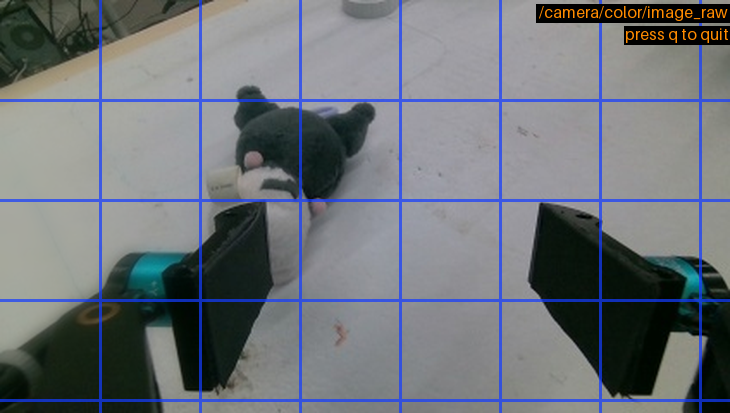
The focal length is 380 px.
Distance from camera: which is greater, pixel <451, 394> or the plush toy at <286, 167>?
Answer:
The plush toy at <286, 167>
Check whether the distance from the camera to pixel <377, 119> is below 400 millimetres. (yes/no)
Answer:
Yes
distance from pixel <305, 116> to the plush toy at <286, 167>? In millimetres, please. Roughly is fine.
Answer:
About 37 millimetres
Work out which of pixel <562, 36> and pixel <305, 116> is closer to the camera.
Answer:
Pixel <305, 116>
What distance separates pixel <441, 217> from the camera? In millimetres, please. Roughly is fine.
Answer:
About 225 millimetres
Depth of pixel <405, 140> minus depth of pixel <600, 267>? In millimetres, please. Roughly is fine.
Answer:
About 190 millimetres
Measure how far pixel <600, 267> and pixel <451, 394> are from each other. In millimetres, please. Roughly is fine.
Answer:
About 116 millimetres
